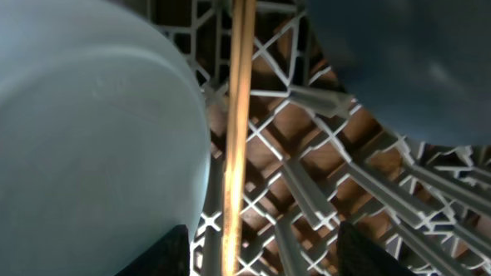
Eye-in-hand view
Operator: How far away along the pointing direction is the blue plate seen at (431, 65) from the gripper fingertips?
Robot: ~36 millimeters
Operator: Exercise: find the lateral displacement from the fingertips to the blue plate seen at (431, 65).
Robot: right by 65 millimeters
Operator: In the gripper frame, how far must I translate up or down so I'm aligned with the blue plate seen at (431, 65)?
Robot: up by 57 millimeters
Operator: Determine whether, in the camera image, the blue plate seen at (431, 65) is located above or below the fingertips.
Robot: above
